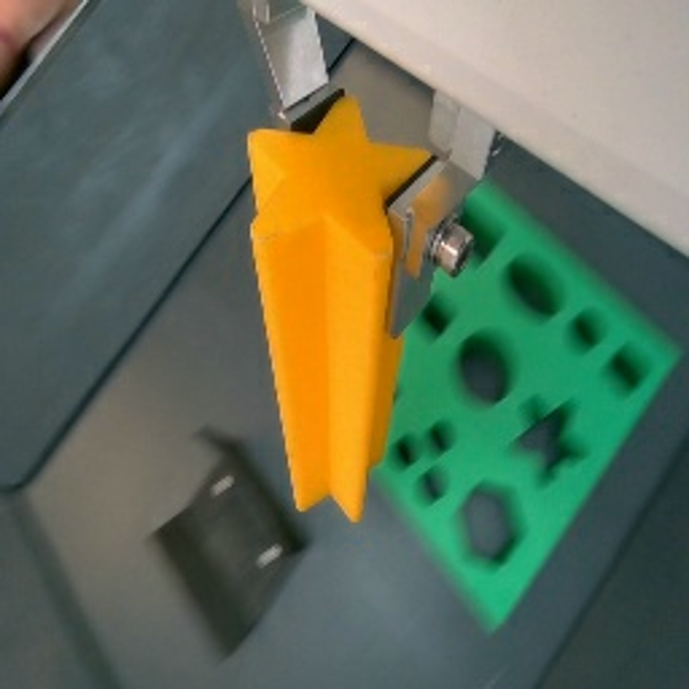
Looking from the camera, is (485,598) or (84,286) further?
(84,286)

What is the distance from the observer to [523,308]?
0.426 meters

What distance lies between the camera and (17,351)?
475 millimetres

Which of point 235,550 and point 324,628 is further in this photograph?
point 235,550

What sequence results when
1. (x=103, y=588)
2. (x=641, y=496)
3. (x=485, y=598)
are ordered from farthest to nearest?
(x=103, y=588)
(x=641, y=496)
(x=485, y=598)

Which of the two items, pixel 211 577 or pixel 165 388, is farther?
pixel 165 388

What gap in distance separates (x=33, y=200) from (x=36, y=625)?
341mm

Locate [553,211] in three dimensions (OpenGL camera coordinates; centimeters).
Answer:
(23.3, 10.7, -44.8)

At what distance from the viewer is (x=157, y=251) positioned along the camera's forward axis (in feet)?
1.656

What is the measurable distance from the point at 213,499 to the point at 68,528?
0.613 ft

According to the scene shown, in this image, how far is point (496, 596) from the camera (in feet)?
1.113

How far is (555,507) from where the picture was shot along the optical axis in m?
0.344

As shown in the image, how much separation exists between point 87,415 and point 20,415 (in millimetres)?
70

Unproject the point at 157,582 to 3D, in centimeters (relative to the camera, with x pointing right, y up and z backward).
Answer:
(-19.3, -19.3, -44.9)

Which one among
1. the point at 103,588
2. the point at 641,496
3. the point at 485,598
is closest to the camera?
the point at 485,598

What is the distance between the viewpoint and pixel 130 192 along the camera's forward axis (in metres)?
0.485

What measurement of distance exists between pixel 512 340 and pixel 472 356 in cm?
5.5

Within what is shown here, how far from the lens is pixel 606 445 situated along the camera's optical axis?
347mm

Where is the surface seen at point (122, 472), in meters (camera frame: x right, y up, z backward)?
(-0.248, -0.112, -0.484)

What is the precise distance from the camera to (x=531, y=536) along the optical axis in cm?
34.3

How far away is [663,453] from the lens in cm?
38.0

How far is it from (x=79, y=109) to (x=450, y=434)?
46.7 centimetres

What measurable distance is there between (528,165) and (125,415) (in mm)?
515
